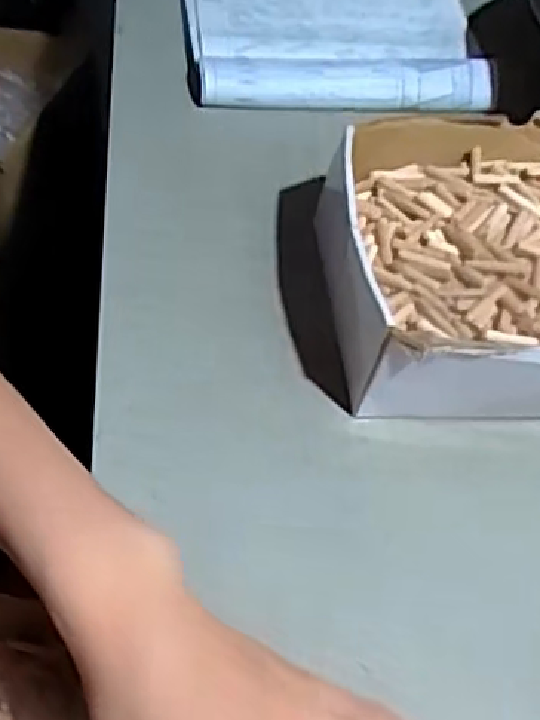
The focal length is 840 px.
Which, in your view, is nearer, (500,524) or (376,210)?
(500,524)

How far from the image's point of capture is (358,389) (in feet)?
1.474

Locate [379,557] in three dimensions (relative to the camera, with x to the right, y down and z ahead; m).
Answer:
(0.053, 0.098, 0.413)

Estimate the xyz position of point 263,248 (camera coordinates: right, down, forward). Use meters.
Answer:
(-0.007, -0.064, 0.531)

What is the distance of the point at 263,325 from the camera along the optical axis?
1.615ft

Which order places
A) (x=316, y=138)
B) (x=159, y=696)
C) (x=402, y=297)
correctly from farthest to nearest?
(x=316, y=138) → (x=402, y=297) → (x=159, y=696)

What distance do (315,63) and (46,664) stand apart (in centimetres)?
44.1

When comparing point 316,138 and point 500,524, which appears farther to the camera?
point 316,138

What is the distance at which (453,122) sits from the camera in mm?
547

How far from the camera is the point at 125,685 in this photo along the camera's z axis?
291mm

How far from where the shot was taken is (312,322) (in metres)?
0.487

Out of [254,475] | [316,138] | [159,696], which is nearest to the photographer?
[159,696]

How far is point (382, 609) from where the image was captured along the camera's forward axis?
1.297 ft

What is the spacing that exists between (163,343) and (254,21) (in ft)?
1.003

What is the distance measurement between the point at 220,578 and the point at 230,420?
92 millimetres

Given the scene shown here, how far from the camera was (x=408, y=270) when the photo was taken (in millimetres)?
497

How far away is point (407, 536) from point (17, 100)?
31.05 inches

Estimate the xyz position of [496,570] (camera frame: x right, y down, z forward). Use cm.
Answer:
(11.0, 10.5, 42.1)

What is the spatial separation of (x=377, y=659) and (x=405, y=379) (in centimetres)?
14.0

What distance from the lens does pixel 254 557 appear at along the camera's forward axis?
397 millimetres

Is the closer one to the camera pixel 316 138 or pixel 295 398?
pixel 295 398

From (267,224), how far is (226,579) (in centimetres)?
24.3

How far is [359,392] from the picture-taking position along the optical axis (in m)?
0.450
